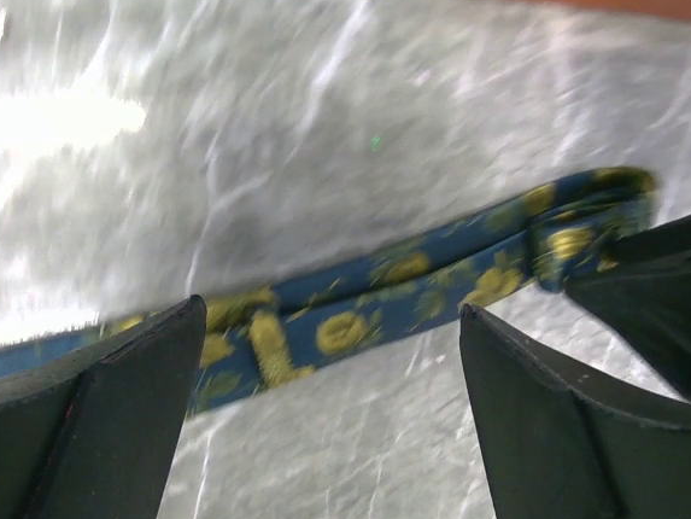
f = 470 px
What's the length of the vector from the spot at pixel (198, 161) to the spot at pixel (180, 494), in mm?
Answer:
167
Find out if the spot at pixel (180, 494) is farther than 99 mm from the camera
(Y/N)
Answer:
Y.
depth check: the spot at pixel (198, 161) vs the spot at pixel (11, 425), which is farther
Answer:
spot at pixel (198, 161)
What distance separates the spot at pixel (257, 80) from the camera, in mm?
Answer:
209
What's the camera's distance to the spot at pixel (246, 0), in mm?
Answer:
201
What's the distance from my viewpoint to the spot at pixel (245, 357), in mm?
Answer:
221
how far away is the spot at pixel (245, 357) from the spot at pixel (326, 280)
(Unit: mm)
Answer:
53
